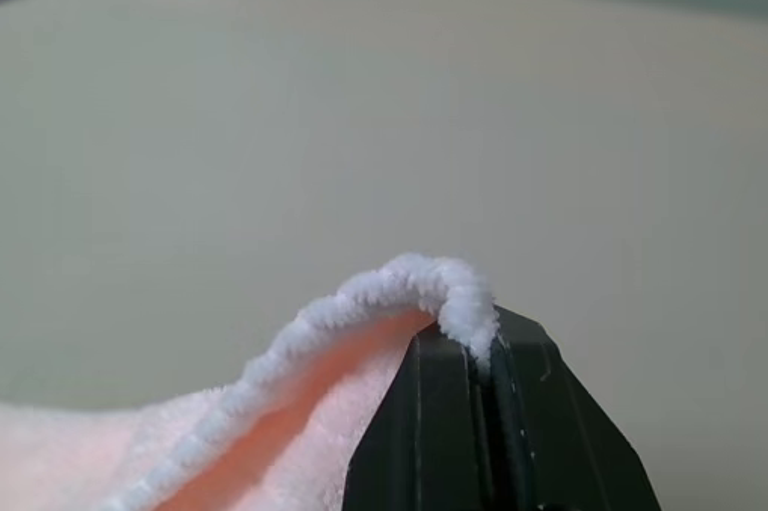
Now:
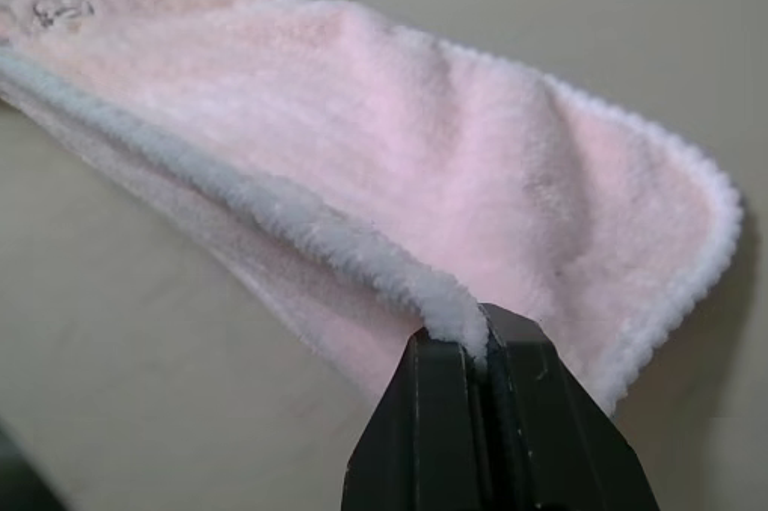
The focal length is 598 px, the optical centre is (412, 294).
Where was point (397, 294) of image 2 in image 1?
moved
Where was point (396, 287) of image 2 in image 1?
moved
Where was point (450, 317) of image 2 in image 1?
moved
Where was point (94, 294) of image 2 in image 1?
out of view
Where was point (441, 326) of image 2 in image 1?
moved
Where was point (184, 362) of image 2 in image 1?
out of view
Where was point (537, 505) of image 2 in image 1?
on the gripper
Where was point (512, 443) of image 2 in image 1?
on the gripper
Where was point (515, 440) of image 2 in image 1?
on the gripper
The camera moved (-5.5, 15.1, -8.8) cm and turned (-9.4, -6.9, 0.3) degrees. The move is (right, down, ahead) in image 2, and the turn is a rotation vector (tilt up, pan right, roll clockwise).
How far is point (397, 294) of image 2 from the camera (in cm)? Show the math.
Match in image 1: it moved, so can't triangulate
Depth ≈ 9.2 cm
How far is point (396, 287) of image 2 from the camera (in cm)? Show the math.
Match in image 1: it moved, so can't triangulate
Depth ≈ 9.2 cm
